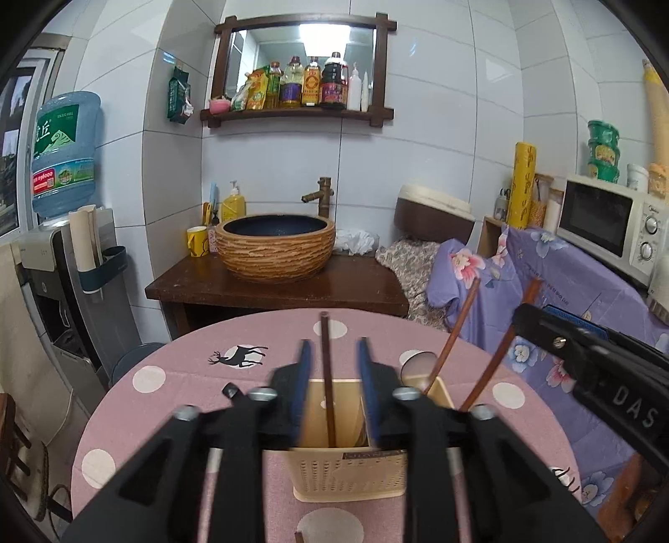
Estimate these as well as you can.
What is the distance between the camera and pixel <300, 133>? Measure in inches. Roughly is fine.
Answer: 35in.
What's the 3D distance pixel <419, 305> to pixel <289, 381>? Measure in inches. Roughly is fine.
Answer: Just about 25in.
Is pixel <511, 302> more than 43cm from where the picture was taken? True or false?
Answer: True.
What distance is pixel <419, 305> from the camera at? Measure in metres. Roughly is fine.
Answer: It's about 0.67m away.
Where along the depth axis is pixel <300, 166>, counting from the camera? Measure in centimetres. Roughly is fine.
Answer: 94cm.
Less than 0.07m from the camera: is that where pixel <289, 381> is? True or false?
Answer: False.
